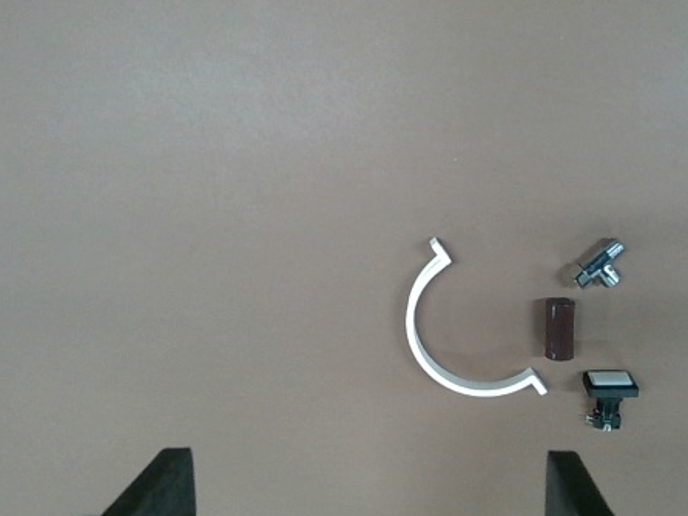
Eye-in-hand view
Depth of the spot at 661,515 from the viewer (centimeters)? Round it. Estimated at 64 centimeters.
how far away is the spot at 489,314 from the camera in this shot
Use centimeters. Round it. Estimated at 62 centimeters.
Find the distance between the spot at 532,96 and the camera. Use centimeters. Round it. It's roughly 58 centimeters from the lens.
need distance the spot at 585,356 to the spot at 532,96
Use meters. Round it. 0.28 meters or so.
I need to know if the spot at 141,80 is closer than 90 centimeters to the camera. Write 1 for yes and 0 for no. 1
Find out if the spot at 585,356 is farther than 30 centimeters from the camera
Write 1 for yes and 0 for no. 1
